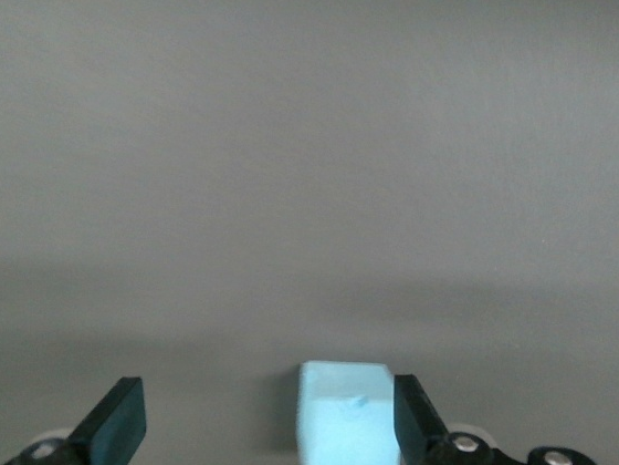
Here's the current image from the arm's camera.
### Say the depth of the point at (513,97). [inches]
12.5 inches.

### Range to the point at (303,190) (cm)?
31.3 centimeters.

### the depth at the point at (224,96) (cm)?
30.0 centimeters.

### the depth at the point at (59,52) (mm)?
286 millimeters.

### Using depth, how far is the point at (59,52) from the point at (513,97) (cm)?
32.1 centimeters.

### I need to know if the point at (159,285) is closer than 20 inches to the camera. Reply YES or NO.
YES.

